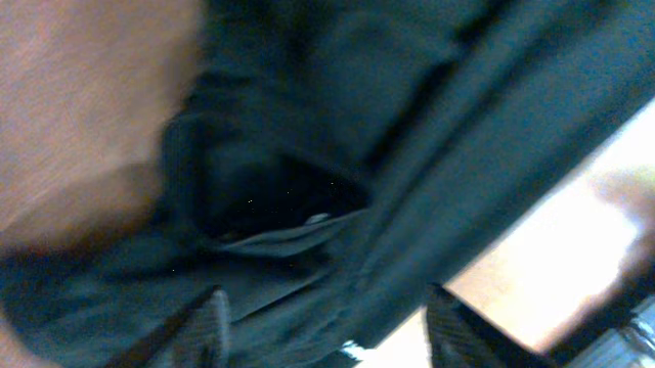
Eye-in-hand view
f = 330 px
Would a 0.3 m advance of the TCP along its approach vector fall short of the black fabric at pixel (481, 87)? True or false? false
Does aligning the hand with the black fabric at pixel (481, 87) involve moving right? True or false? true
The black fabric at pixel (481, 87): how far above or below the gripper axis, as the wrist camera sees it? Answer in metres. 0.036 m up
